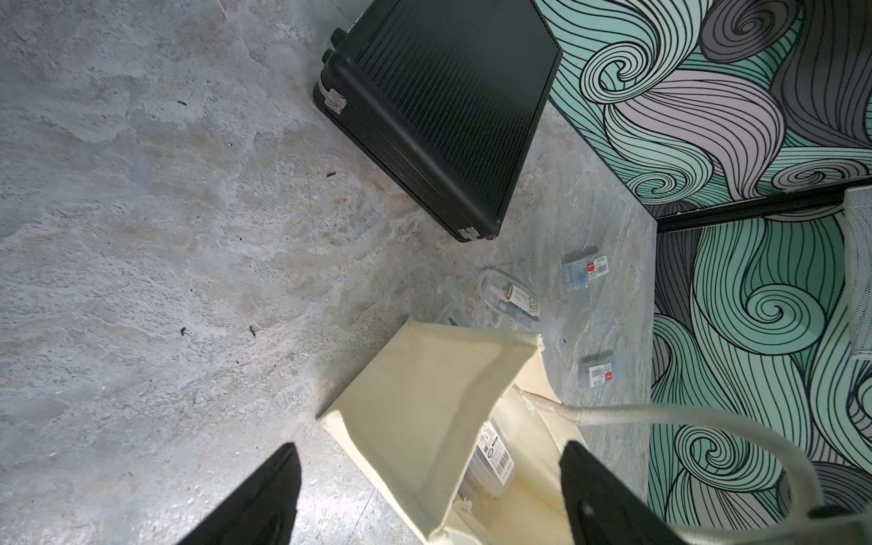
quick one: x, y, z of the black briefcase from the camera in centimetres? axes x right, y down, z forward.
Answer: 0.4, -16.9, 28.4
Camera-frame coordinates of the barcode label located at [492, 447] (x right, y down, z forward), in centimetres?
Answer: 6.0, 15.3, 29.5
